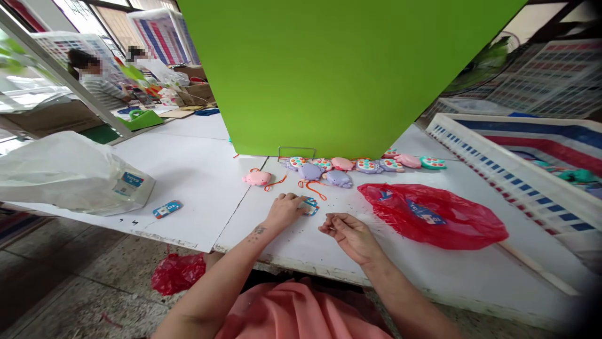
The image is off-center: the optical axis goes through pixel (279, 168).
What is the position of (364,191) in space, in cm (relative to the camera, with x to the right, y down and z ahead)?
(25.0, 8.9, 43.0)

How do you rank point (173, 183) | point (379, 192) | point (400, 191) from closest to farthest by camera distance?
1. point (400, 191)
2. point (379, 192)
3. point (173, 183)

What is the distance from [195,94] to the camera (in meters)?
1.166

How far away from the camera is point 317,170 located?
0.517m

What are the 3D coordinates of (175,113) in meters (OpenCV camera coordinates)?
(-0.780, -0.549, 1.097)

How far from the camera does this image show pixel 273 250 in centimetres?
34.2

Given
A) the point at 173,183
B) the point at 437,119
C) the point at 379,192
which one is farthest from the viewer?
the point at 437,119

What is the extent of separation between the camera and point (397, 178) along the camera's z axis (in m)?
0.519

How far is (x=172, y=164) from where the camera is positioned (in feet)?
2.026

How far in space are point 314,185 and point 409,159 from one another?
1.373 ft

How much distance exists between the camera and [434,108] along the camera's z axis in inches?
91.88

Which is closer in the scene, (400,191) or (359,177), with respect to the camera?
(400,191)

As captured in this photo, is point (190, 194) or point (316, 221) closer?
point (316, 221)

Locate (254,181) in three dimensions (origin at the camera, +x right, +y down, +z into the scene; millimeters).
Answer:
(-83, 56, 482)

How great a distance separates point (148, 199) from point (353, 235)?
60.0 cm

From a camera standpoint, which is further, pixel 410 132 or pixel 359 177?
pixel 410 132

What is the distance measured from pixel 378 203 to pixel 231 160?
22.04 inches

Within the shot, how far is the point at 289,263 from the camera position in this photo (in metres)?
0.320

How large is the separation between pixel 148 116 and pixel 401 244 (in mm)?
1355

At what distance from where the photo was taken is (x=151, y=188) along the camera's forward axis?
502mm

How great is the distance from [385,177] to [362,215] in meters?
0.232

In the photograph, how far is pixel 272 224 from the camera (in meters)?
0.321

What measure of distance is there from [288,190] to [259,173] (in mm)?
125
